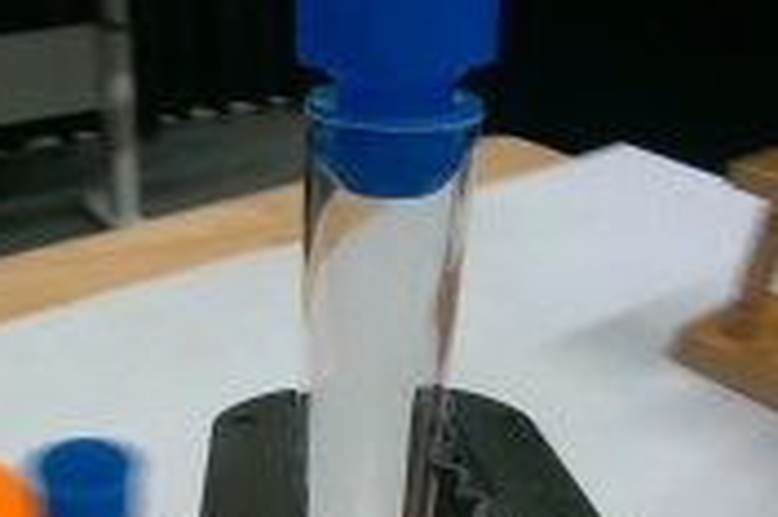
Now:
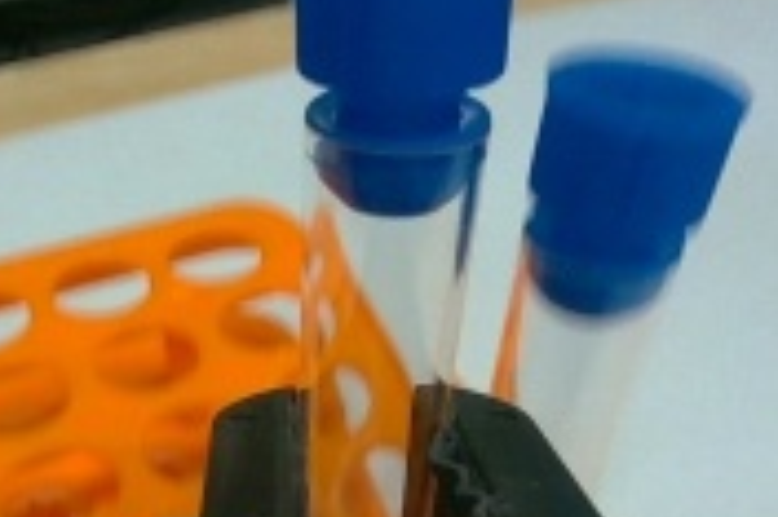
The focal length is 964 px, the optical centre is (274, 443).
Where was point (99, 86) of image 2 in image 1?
out of view
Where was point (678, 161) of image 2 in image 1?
[107, 506]
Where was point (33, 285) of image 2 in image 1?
out of view
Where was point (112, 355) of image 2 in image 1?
out of view
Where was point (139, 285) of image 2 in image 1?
out of view
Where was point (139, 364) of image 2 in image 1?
out of view
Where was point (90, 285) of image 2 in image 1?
out of view
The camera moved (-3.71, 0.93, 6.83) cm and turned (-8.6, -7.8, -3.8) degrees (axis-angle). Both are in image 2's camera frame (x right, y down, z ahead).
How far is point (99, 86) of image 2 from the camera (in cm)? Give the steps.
In image 1: out of view, so can't triangulate
Depth by eye ≈ 38.2 cm
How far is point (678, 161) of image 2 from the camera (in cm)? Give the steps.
In image 1: (107, 506)
Lens distortion: small
Corrected for the turn = (107, 506) rotated by (8.6, 7.8, 3.8) degrees = (241, 354)
Parallax in x = 241 - 678 = -437 px
Pixels from centre = 241 - 274 = -33 px
Depth = (focal length × move right - pixels from centre × move ahead) / parallax = (964 × (-3.71) - (-33) × 6.83) / (-437) = (-3576.44 - (-225.39)) / (-437) = -3351.05 / (-437) = 7.7 cm
